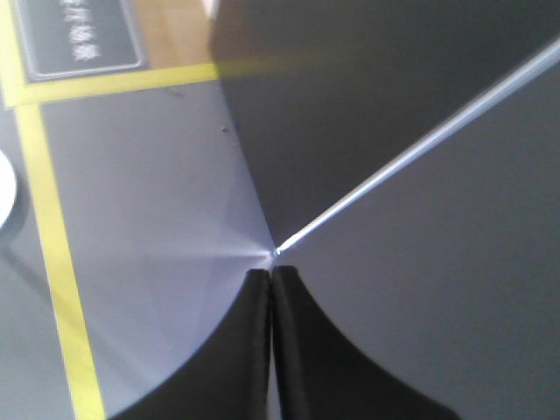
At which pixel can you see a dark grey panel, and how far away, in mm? (420, 262), 549 millimetres
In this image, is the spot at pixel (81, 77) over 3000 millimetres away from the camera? No.
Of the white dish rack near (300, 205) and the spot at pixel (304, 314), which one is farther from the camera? No white dish rack in view, so I can't say.
